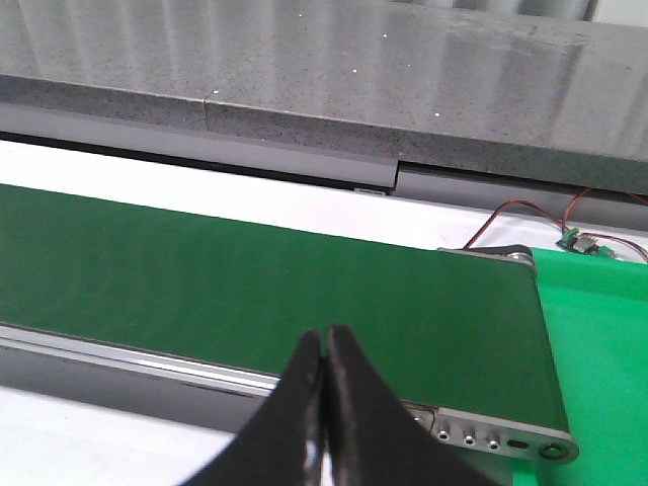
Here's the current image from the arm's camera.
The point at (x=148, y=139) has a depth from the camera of 62.2 cm.
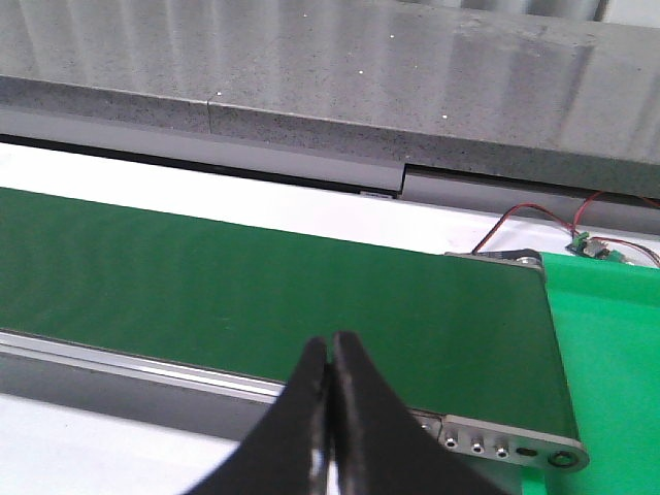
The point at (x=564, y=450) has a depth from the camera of 28.6 cm.
